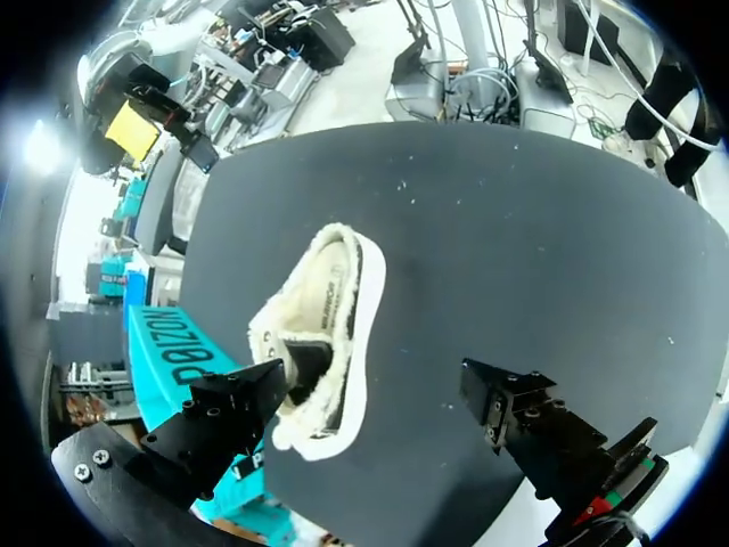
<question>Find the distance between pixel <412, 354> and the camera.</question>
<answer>Roughly 9 in.</answer>
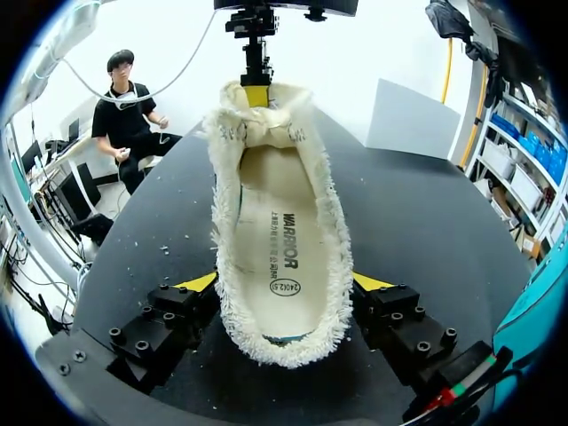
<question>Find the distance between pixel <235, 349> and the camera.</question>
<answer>Roughly 4 in.</answer>
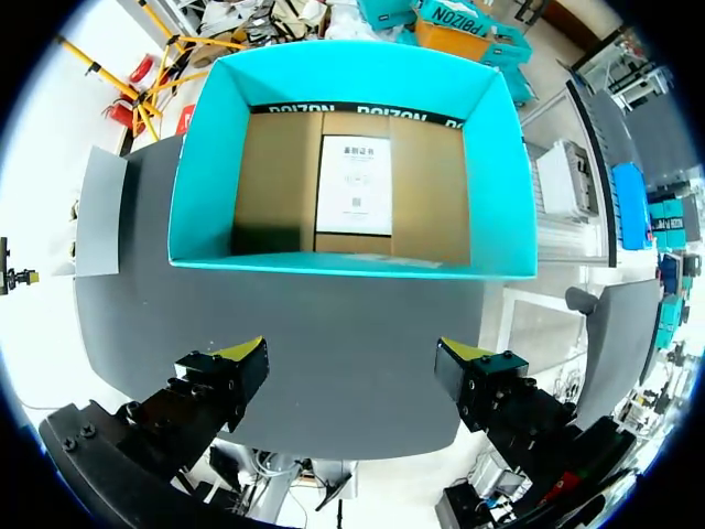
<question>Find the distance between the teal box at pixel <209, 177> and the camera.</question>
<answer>Roughly 10 in.</answer>
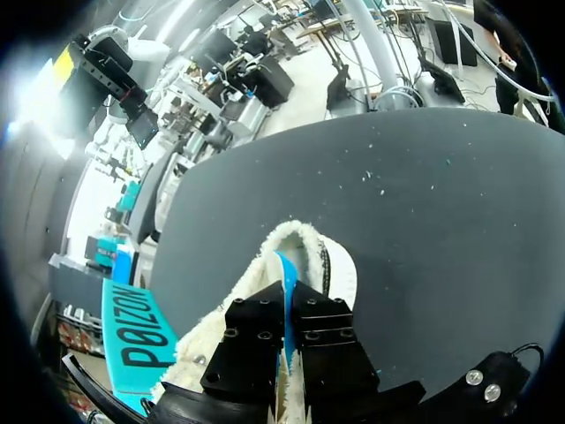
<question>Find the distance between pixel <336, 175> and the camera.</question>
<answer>Roughly 8 in.</answer>
